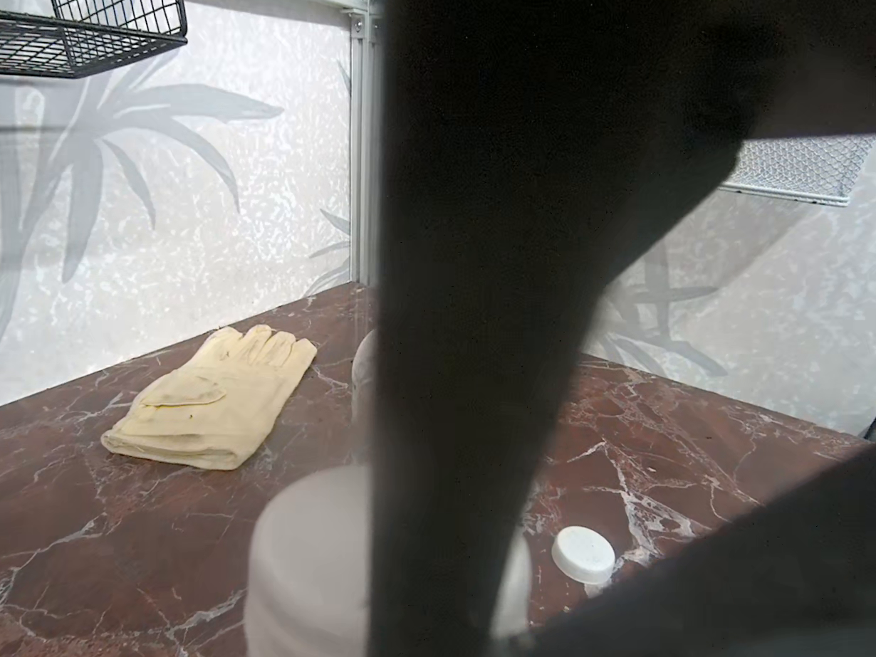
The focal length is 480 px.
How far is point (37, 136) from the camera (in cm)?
46.6
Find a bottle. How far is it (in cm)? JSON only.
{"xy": [313, 596], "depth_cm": 5.8}
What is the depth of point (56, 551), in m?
0.329
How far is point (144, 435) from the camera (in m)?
0.427
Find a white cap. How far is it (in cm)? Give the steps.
Pixel: (583, 555)
Edges: (572, 578), (596, 531)
Apparent size = √((596 - 572)² + (578 - 531)²) = 53 px
True size ≈ 3.9 cm
Depth = focal length · true size / apparent size = 480 · 3.9 / 53 = 35.3 cm
